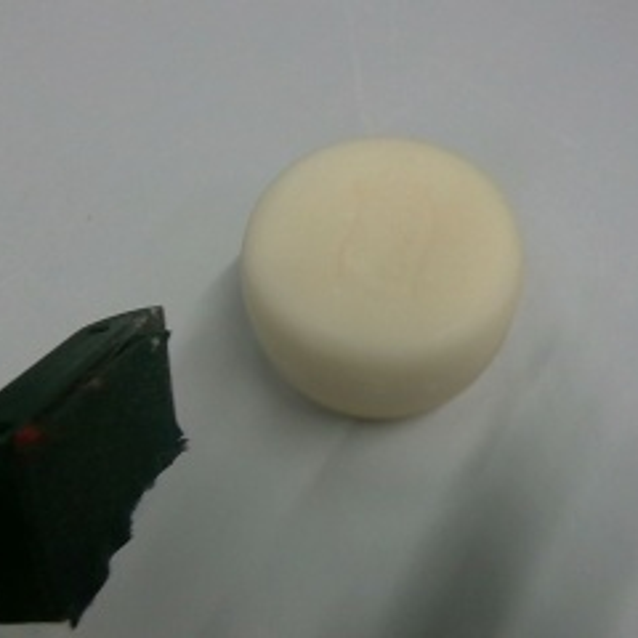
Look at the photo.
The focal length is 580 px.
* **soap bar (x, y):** column 384, row 272
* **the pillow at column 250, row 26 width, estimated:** no pillow in view
